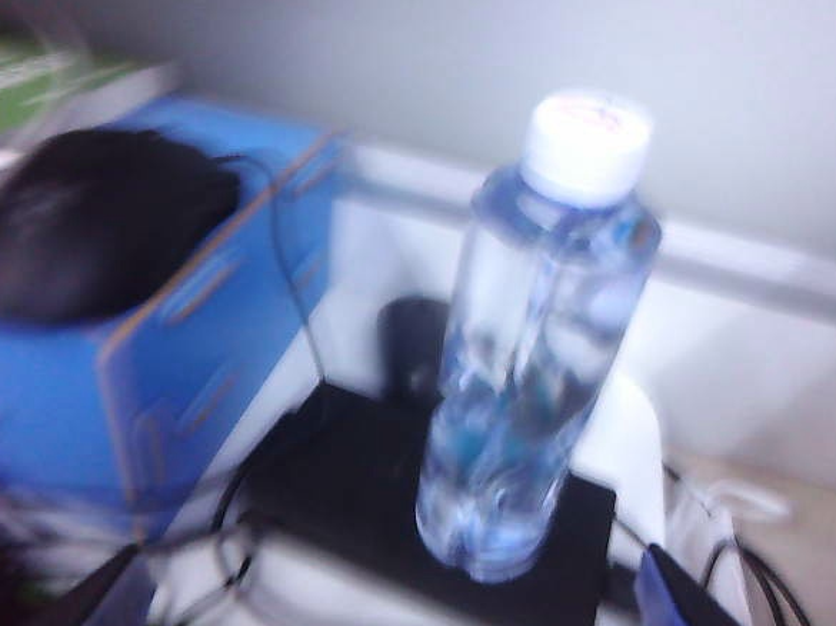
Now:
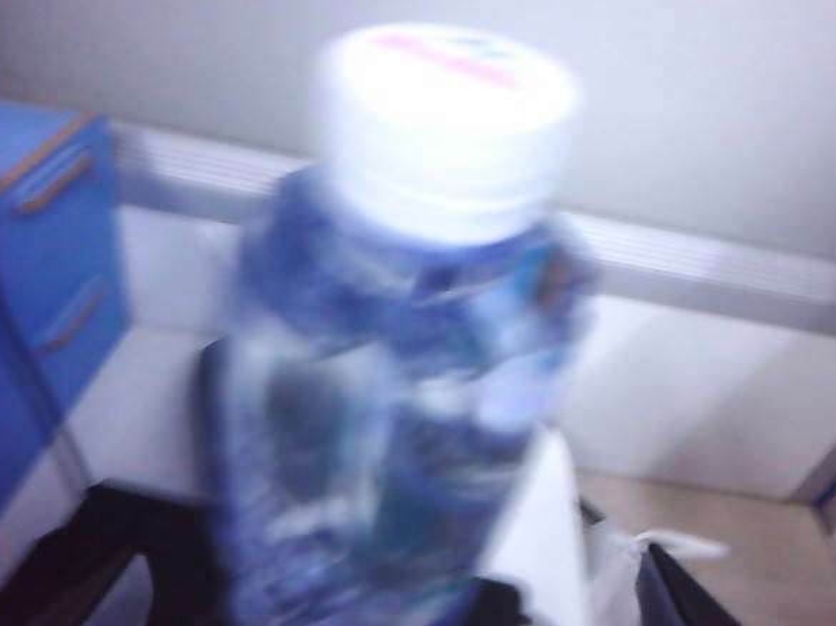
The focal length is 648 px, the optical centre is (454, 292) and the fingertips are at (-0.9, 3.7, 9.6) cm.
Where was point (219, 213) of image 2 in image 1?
[406, 207]
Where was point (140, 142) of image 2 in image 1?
[355, 156]
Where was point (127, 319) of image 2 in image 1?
[331, 281]
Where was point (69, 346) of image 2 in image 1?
[303, 289]
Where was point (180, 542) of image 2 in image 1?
[376, 422]
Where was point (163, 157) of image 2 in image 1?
[370, 167]
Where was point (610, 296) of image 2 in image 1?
[704, 291]
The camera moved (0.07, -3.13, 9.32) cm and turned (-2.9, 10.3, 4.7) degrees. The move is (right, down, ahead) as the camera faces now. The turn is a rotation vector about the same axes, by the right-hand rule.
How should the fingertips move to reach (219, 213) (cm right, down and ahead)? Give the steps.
Same point in image 1: (406, 207)
Lens distortion: small
With the camera's turn undone = (406, 207) rotated by (2.9, -10.3, -4.7) degrees = (277, 179)
Shift in x = 277 - 219 = 58 px
Pixels from centre = 277 - 454 = -177 px
Depth = (focal length · move right - pixels from centre · move ahead) / shift = (648 · 0.07 - (-177) · 9.32) / 58 = (45.36 - (-1649.64)) / 58 = 1695 / 58 = 29.2 cm
Right of the camera = (x - centre x) · depth / focal length = (219 - 454) · 29.2 / 648 = -10.6 cm
Down from the camera = (y - centre y) · depth / focal length = (213 - 292) · 29.2 / 648 = -3.6 cm
From the fingertips = (right, down, depth) - fingertips = (-10.6, -3.6, 29.2) - (-0.9, 3.7, 9.6) = (-9.7, -7.3, 19.6) cm
Between the fingers? no
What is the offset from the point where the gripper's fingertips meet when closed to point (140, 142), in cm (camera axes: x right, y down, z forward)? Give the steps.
Same point in image 1: (355, 156)
Lens distortion: small
With the camera's turn undone = (355, 156) rotated by (2.9, -10.3, -4.7) degrees = (216, 128)
Shift in x = 216 - 140 = 76 px
Pixels from centre = 216 - 454 = -238 px
Depth = (focal length · move right - pixels from centre · move ahead) / shift = (648 · 0.07 - (-238) · 9.32) / 76 = (45.36 - (-2218.16)) / 76 = 2263.52 / 76 = 29.8 cm
Right of the camera ≈ -14.3 cm
Down from the camera ≈ -6.9 cm
From the fingertips = (right, down, depth) - fingertips = (-14.3, -6.9, 29.8) - (-0.9, 3.7, 9.6) = (-13.4, -10.6, 20.2) cm
Between the fingers? no
